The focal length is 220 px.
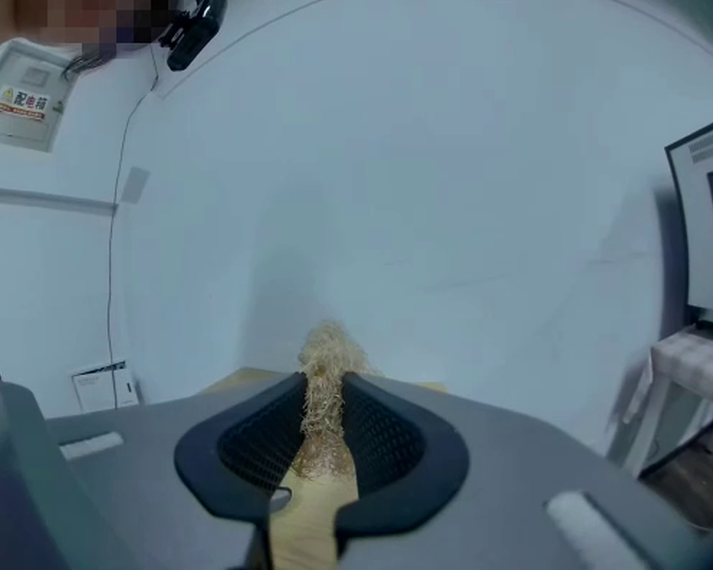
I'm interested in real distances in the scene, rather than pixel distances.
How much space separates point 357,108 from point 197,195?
64.4 centimetres

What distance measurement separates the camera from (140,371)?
2.710ft

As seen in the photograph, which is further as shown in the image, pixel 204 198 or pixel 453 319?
pixel 204 198

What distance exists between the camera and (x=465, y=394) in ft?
1.682

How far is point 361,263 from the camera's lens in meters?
0.540

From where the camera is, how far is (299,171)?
54.9cm

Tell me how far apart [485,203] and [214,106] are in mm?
1026

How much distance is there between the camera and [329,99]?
50.6 cm

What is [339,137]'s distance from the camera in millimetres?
514

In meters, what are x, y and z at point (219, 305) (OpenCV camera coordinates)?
(-0.468, 0.076, 0.654)

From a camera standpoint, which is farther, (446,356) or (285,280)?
(285,280)

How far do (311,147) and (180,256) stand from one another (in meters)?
0.652

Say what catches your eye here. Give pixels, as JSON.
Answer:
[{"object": "scrubber", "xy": [325, 385]}]

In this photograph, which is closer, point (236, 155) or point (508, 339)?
point (508, 339)

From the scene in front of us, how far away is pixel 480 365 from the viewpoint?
1.639ft

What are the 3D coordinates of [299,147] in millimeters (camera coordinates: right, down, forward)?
(-156, -401, 541)

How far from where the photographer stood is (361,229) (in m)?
0.531

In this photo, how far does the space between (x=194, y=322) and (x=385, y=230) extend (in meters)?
0.761
